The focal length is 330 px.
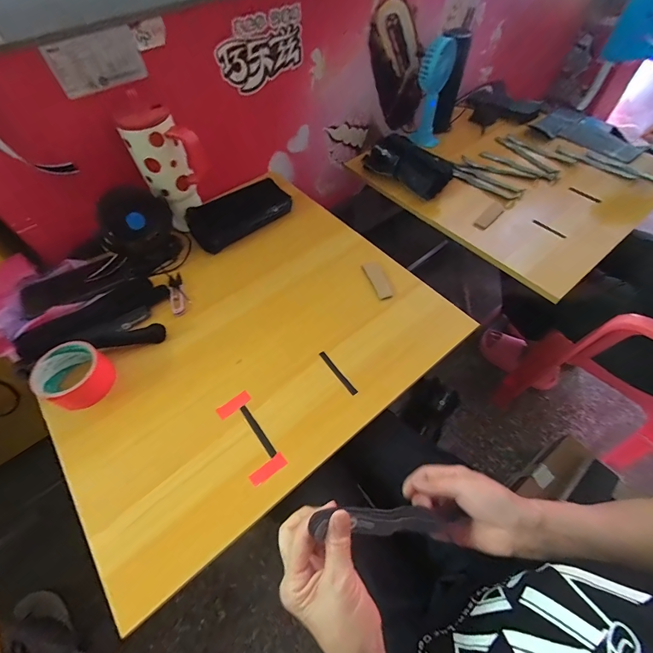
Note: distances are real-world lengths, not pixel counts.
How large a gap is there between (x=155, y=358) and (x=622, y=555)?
2.025ft

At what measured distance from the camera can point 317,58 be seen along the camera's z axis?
0.672 metres

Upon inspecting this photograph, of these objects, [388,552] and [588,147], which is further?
[588,147]

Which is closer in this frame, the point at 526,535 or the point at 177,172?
the point at 526,535

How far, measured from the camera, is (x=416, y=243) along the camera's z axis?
45.44 inches

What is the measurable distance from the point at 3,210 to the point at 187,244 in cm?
28.5

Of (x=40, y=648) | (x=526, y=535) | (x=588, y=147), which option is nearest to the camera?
(x=526, y=535)

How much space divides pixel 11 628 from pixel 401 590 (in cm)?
90.6

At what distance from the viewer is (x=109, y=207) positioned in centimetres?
53.7

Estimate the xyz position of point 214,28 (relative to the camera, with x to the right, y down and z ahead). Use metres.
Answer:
(-0.241, -0.644, 0.713)

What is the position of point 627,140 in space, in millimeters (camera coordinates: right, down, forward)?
(830, -513, 912)

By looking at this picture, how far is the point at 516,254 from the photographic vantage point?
0.968 m

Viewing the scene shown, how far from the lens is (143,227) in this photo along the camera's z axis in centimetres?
57.9

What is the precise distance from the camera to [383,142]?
2.548ft

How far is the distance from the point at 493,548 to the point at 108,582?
420 millimetres

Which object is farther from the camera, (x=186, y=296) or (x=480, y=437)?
(x=480, y=437)

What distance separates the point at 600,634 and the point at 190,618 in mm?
887

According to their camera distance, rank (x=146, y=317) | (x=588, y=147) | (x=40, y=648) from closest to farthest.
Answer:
(x=146, y=317) → (x=40, y=648) → (x=588, y=147)

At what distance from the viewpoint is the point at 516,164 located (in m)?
0.880

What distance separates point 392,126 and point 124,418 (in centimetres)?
101.4

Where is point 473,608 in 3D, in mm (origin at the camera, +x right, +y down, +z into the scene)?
(152, 290, 340)

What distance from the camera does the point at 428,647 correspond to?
0.327 m

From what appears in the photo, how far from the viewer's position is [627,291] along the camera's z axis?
759 mm
